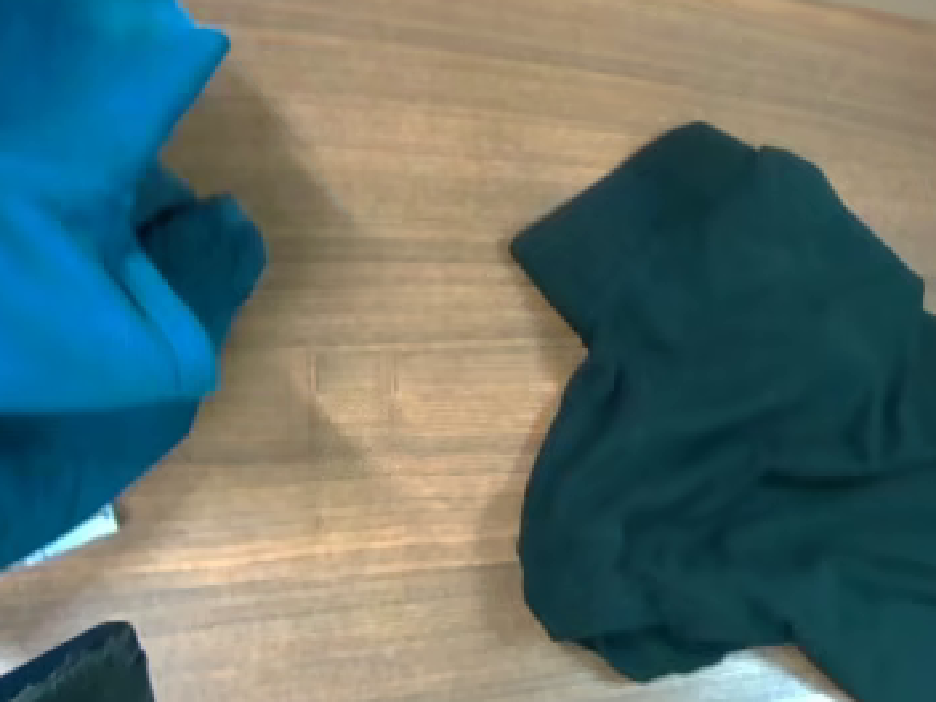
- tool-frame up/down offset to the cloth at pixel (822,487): Down by 199 millimeters.
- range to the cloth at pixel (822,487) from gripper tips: 404 millimeters.
